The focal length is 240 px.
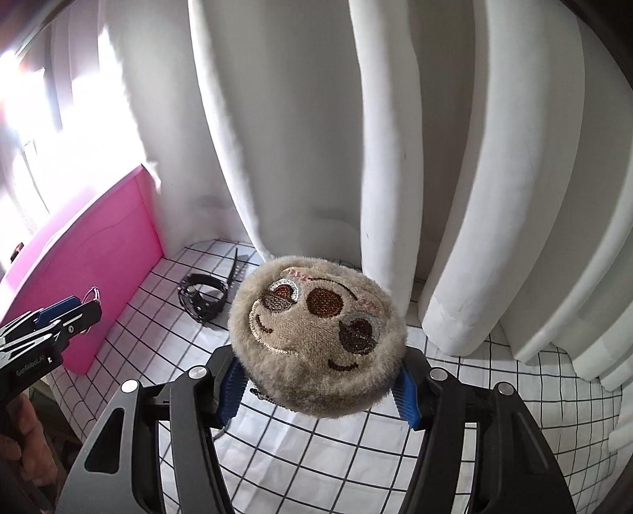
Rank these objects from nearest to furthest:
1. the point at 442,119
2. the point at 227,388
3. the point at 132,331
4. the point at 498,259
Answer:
the point at 227,388 → the point at 498,259 → the point at 442,119 → the point at 132,331

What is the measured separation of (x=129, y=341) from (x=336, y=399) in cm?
36.5

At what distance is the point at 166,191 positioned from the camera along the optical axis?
30.7 centimetres

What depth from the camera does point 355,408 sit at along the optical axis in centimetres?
7.4

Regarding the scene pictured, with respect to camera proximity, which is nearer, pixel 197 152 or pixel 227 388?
pixel 227 388

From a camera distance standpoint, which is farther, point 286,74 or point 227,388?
point 286,74

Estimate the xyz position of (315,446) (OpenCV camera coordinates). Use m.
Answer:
(-0.003, 0.171, 0.191)

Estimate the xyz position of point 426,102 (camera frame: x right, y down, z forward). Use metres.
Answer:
(0.101, -0.157, 0.173)

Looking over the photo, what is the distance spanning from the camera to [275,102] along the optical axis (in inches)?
7.13

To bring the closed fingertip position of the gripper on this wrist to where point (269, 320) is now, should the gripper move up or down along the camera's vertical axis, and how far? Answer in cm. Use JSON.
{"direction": "up", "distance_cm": 1.9}

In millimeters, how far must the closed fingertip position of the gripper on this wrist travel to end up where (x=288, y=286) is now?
50

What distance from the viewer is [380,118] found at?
134mm

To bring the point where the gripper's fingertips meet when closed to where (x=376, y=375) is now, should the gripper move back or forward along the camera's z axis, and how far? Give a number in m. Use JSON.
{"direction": "back", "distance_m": 0.055}

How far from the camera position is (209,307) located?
0.912 feet

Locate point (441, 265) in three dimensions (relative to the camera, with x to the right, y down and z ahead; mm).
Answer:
(127, -5, 230)

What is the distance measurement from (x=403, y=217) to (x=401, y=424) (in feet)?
0.65

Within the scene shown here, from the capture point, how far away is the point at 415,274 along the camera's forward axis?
326 mm

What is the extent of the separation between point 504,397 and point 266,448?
221 millimetres

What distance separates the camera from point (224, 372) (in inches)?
3.09

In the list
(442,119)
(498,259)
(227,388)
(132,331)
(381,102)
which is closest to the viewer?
(227,388)

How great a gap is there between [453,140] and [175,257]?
1.518 ft

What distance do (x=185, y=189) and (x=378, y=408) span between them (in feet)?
1.33

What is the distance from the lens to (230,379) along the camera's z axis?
78mm

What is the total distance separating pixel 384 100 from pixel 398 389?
159 millimetres

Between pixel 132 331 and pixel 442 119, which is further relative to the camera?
pixel 132 331

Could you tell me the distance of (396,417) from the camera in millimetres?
206

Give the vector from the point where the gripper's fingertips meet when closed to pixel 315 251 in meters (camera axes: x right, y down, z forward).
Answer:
(-0.006, -0.062, 0.205)
